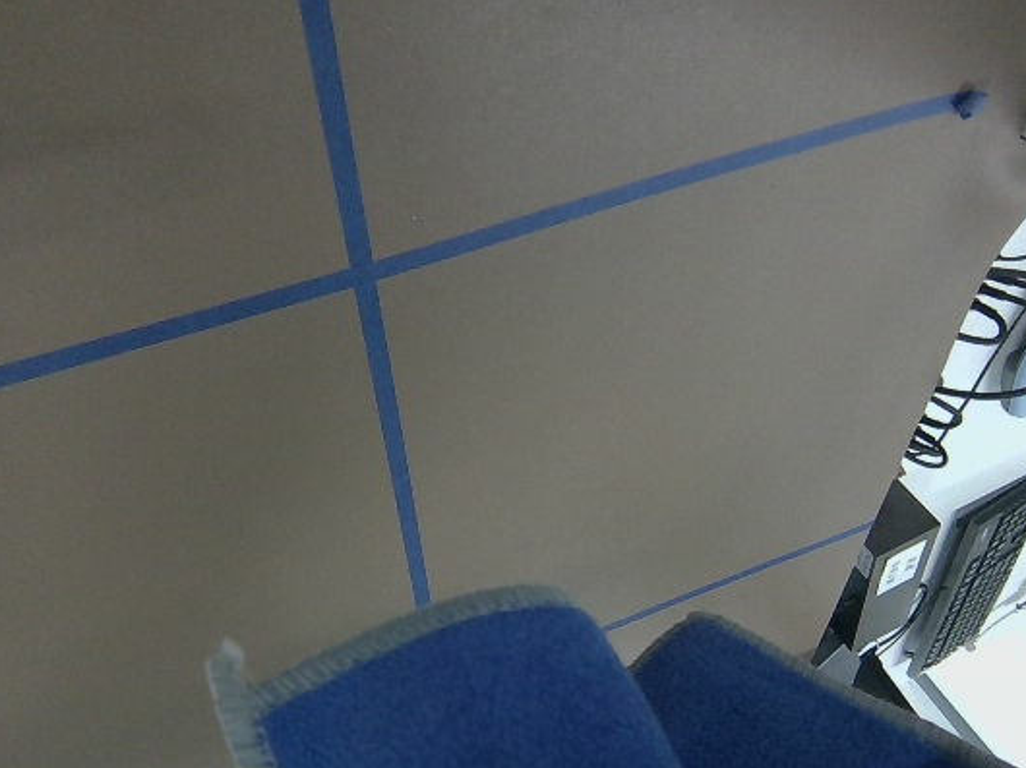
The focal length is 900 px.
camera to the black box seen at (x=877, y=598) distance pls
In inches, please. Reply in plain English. About 40.1 inches.
